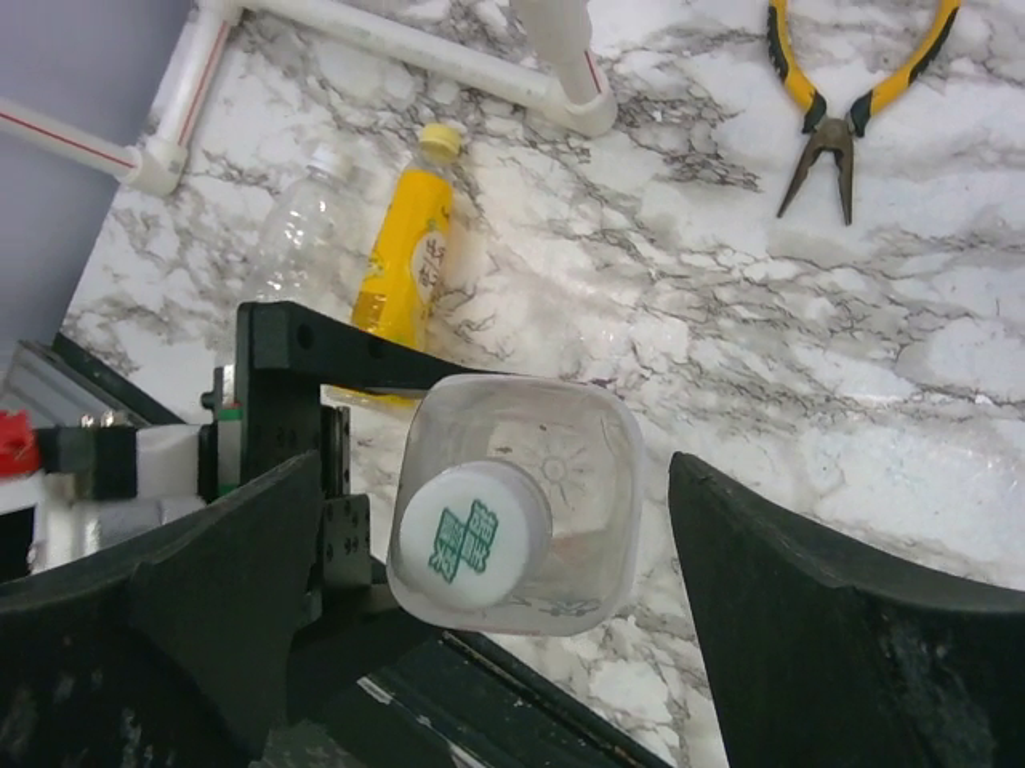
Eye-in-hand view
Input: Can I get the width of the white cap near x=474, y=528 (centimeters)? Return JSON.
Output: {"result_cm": 3.4}
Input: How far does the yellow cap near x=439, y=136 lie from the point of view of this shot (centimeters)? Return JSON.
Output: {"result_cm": 46.8}
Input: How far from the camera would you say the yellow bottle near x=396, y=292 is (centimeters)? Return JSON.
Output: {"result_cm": 43.1}
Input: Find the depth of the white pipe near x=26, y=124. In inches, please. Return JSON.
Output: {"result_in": 17.8}
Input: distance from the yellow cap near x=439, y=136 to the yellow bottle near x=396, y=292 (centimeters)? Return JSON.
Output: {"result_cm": 13.0}
